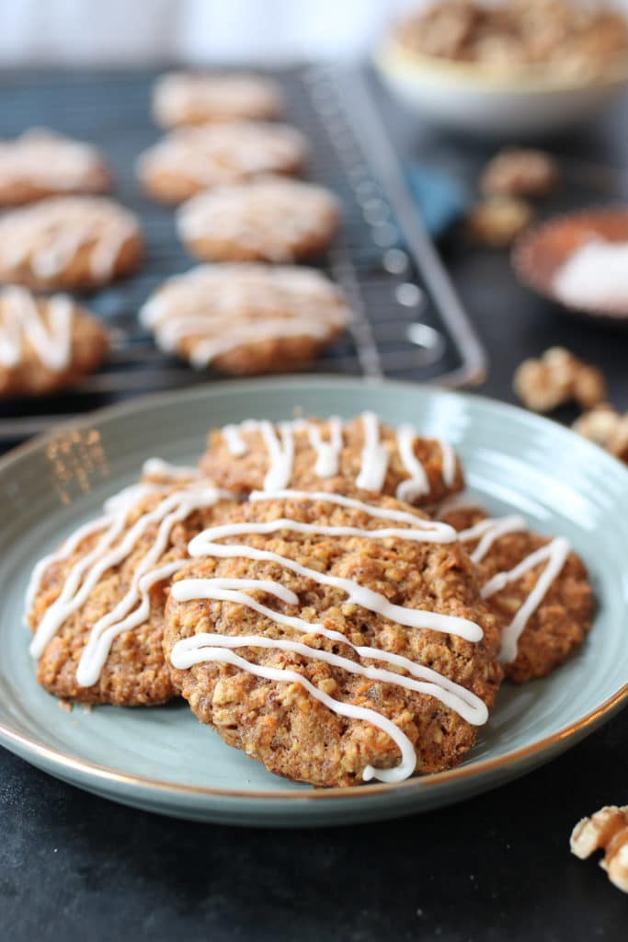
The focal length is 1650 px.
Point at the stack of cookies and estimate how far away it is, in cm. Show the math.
Location: (309, 601)
Opposite edges: (31, 587), (591, 611)
Size in pixels = √((591 − 31)² + (611 − 587)²) = 561 px
Real size ≈ 12.1 cm
Depth = focal length × real size / size in pixels = 1650 × 12.1 / 561 = 35.6 cm
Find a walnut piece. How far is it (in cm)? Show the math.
Location: (558, 382)
Opposite edges: (513, 380), (605, 384)
Size in pixels = √((605 − 513)² + (384 − 380)²) = 92 px
Real size ≈ 2.9 cm
Depth = focal length × real size / size in pixels = 1650 × 2.9 / 92 = 52.0 cm
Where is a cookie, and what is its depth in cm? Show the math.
Location: (334, 638)
Opposite edges: (172, 585), (495, 693)
Size in pixels = √((495 − 172)² + (693 − 585)²) = 341 px
Real size ≈ 7.0 cm
Depth = focal length × real size / size in pixels = 1650 × 7.0 / 341 = 33.9 cm
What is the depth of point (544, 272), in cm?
57.0
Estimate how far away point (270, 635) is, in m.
0.341
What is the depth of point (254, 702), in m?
0.331
